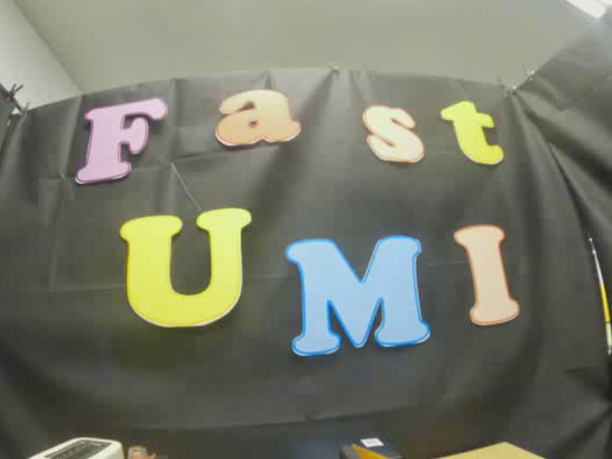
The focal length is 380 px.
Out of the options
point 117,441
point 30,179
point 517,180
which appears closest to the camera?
point 117,441

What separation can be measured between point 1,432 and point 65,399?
0.268 m

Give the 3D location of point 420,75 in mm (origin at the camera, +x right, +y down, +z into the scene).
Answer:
(462, -690, 1286)

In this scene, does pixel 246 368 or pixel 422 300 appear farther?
pixel 422 300

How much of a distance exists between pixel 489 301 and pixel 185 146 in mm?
1029

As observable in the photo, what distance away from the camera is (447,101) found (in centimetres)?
125.8

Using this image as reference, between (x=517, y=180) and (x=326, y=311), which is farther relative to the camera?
(x=517, y=180)

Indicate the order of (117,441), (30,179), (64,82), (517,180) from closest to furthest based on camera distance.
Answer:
(117,441), (30,179), (517,180), (64,82)

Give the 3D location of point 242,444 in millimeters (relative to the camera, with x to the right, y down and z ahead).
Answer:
(-138, 586, 744)

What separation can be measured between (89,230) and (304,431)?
0.835 meters

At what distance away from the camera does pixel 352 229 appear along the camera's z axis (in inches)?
39.51

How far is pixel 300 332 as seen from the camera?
869 millimetres

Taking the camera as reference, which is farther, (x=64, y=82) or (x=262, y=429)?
(x=64, y=82)

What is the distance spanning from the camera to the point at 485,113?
127.5 cm

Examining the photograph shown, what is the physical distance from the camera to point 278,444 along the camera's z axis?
74.6 cm

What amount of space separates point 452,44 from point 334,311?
2121 mm

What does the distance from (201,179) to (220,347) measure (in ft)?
1.700

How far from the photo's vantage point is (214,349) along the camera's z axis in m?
0.823

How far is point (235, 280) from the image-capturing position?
0.894 metres

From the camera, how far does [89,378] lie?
0.740 meters

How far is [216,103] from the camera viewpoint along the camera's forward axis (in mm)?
1135

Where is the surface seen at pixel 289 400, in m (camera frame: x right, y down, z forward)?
(-0.028, 0.464, 0.802)

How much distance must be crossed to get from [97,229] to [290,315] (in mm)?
587
